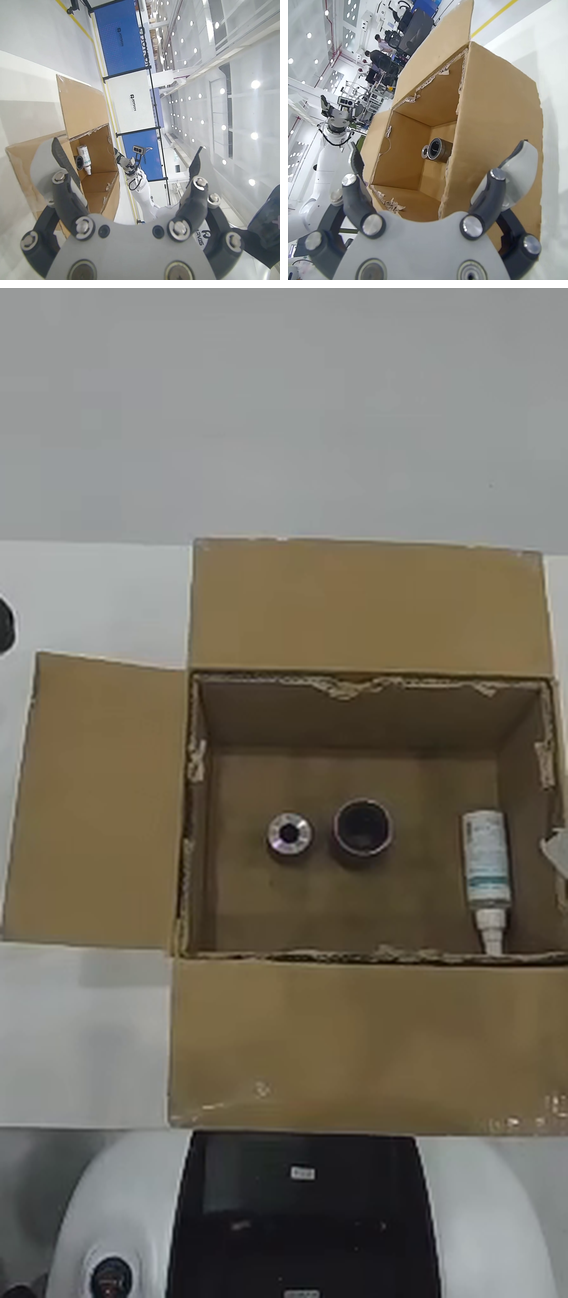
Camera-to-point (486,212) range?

6.5 cm

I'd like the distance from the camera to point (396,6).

294.6 cm

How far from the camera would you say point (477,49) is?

14.4 cm

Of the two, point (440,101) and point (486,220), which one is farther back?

point (440,101)

